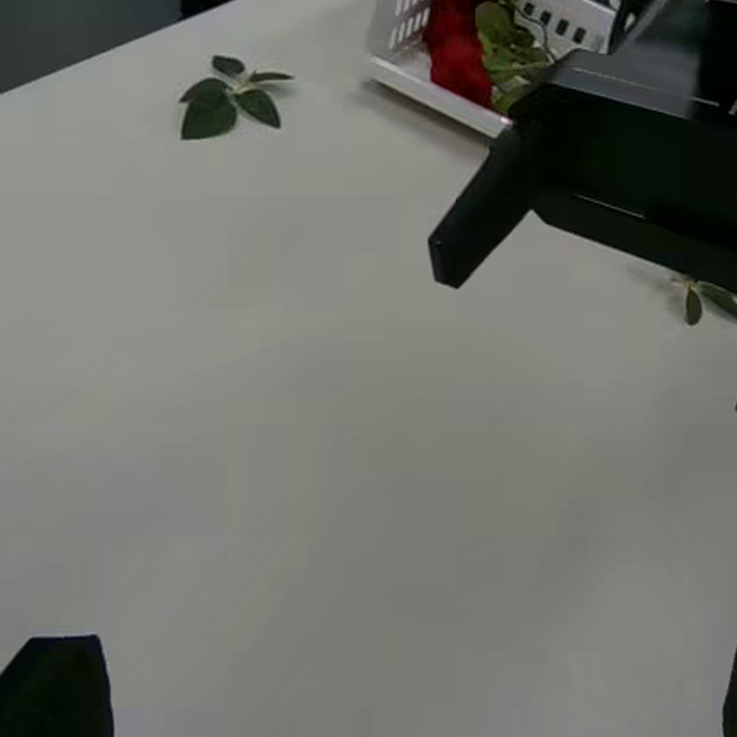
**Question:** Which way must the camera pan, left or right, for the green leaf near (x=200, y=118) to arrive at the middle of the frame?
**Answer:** left

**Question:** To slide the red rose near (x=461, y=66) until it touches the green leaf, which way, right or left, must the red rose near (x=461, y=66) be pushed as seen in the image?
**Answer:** left

